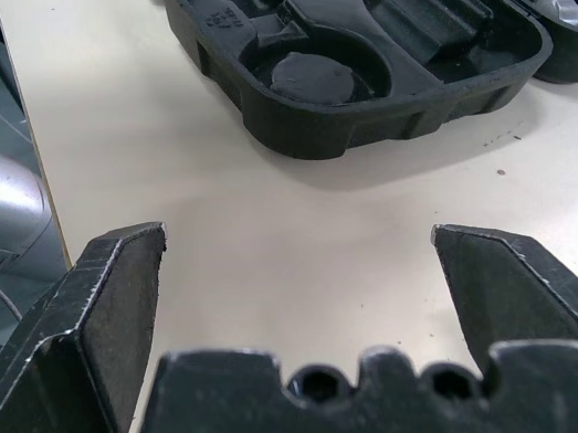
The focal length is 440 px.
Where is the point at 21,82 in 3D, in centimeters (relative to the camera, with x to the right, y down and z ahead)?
(-11.1, -5.6, 17.5)

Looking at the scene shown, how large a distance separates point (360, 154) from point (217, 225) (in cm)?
6.3

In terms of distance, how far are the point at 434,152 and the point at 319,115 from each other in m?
0.054

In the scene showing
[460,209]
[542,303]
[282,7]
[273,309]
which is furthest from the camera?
[282,7]

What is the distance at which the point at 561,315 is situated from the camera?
65mm

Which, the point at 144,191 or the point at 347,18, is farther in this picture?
the point at 347,18

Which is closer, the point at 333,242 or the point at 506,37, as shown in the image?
the point at 333,242

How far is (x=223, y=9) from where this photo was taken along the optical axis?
18.9 centimetres

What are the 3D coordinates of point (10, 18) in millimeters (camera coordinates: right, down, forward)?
(-133, -95, 202)

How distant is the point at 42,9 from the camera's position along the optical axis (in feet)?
0.684

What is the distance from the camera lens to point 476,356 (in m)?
0.085

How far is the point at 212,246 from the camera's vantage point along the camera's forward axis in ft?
0.444

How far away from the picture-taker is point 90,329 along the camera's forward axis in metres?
0.060

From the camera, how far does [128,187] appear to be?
0.484 ft

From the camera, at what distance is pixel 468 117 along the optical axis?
187 mm

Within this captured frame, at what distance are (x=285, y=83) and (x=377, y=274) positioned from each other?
0.082 metres

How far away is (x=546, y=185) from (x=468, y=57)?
0.080m

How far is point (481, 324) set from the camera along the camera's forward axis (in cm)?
8.5

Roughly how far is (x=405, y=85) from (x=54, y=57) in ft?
0.489

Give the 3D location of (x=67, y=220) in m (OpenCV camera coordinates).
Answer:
(-0.071, 0.001, 0.136)

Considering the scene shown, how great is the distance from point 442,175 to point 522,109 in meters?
0.059

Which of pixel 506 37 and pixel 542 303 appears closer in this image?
pixel 542 303

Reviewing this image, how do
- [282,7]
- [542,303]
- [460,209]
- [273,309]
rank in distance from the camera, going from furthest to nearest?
[282,7]
[460,209]
[273,309]
[542,303]
